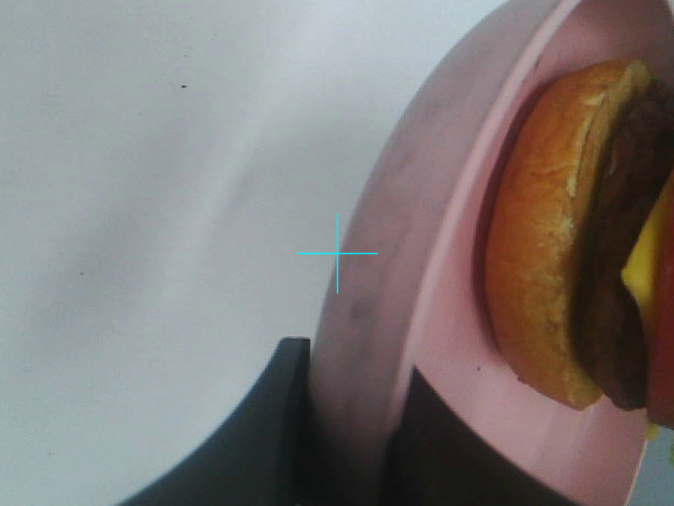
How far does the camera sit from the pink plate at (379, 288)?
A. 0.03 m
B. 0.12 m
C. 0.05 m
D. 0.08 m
D
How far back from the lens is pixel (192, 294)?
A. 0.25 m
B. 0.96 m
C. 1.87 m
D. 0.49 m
A
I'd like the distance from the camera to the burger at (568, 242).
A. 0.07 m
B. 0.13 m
B
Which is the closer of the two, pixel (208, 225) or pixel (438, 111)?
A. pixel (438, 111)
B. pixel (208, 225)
A
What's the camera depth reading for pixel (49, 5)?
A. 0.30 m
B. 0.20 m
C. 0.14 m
B
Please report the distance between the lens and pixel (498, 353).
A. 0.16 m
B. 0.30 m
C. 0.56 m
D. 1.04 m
A
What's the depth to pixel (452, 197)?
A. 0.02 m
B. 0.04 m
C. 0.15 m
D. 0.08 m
D
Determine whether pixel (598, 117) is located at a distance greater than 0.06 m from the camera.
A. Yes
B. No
A
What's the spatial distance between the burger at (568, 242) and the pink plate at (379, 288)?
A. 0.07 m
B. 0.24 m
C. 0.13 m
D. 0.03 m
A
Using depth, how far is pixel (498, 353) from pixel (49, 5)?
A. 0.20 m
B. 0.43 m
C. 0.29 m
A
